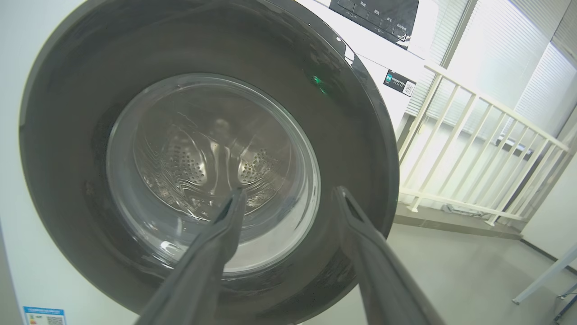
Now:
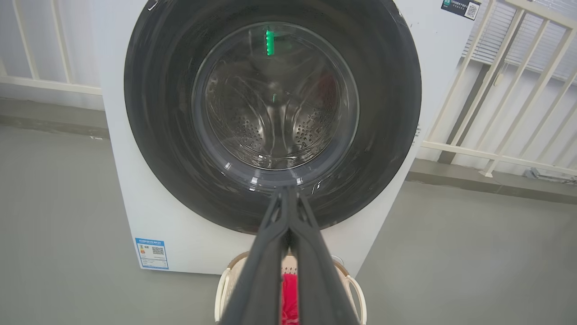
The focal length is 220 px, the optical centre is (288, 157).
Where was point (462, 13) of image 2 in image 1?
[401, 90]
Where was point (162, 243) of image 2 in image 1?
[61, 311]
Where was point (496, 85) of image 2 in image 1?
[419, 134]
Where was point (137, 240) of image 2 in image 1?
[26, 309]
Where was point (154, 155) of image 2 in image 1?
[54, 213]
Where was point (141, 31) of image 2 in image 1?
[50, 67]
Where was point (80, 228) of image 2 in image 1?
out of view
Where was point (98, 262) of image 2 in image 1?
out of view
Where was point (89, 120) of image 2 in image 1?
out of view
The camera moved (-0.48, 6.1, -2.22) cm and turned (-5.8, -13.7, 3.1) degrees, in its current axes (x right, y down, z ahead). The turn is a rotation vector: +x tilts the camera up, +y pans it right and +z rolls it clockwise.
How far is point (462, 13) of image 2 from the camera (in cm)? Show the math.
Match in image 1: (401, 90)
Lens distortion: too large to triangulate
Depth by eye ≈ 33.2 cm
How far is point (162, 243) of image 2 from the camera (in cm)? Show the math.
Match in image 1: (61, 311)
Lens distortion: too large to triangulate
Depth by eye ≈ 50.9 cm
